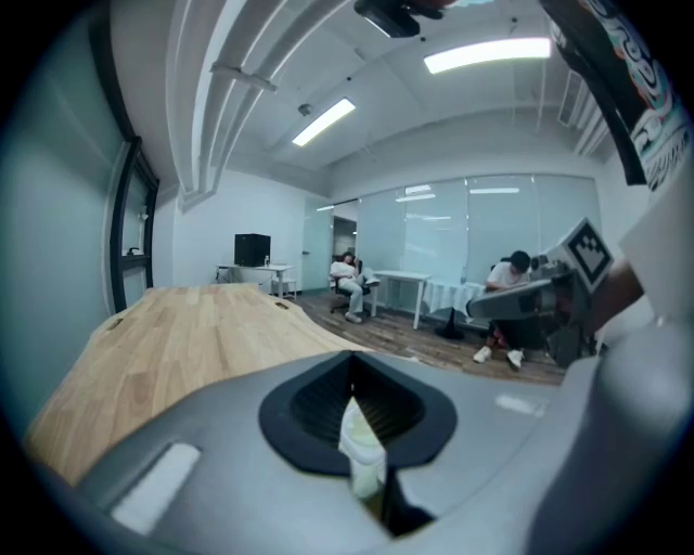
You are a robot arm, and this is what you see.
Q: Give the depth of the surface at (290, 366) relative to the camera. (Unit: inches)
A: 3.0 inches
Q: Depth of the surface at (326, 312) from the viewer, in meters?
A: 2.777 meters
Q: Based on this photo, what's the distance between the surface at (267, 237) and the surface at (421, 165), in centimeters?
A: 311.6 centimeters
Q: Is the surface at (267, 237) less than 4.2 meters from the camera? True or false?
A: True
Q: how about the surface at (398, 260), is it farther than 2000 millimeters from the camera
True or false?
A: True
